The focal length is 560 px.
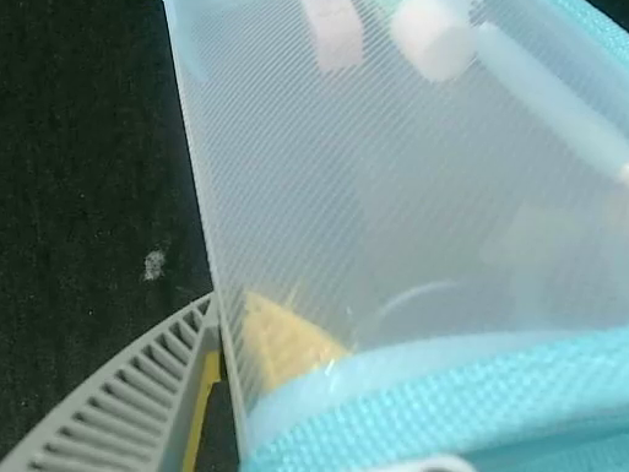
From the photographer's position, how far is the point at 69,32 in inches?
10.80

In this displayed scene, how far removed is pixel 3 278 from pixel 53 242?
29 millimetres

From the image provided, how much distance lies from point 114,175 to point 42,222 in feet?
0.13

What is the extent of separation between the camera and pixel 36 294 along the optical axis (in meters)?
0.26

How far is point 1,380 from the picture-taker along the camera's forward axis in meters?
0.26

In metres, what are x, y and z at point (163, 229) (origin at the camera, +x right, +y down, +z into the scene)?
(-0.072, -0.003, 0.263)

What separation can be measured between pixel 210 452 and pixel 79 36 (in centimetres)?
21.0

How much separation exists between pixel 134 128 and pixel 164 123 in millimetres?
15

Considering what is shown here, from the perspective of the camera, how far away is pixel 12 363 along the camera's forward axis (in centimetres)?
25.6

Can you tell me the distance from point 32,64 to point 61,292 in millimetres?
116

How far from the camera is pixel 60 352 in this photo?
25.7 centimetres

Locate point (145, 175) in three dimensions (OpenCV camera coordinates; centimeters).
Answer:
(-8.2, -2.9, 26.5)

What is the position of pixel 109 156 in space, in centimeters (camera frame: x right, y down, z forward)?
(-10.0, -3.9, 26.7)

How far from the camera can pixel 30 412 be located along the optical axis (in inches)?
10.02

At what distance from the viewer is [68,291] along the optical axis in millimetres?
259

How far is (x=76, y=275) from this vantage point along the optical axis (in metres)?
0.26

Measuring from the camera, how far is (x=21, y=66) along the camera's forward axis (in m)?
0.27

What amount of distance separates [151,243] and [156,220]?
0.037ft
